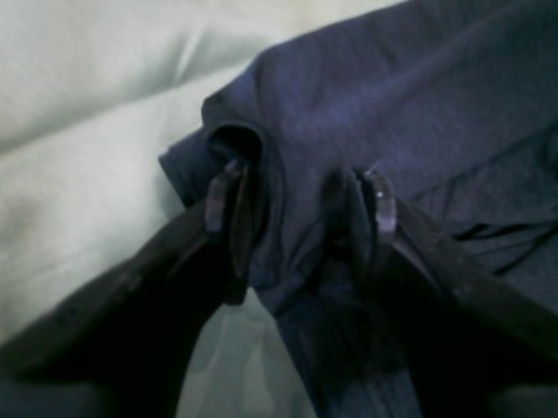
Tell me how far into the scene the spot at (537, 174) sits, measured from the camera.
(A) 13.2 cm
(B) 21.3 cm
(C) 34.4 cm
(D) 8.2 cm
A
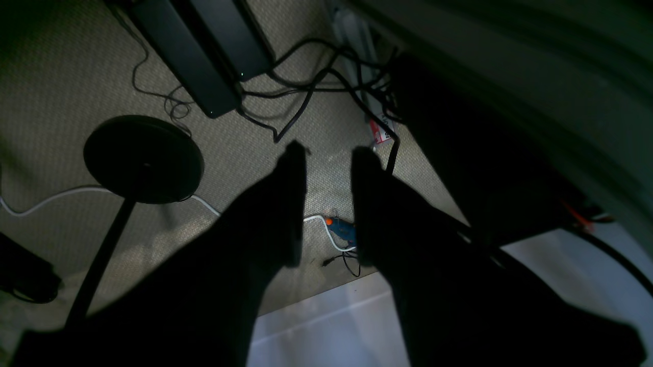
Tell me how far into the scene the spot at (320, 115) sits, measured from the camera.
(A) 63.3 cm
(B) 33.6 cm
A
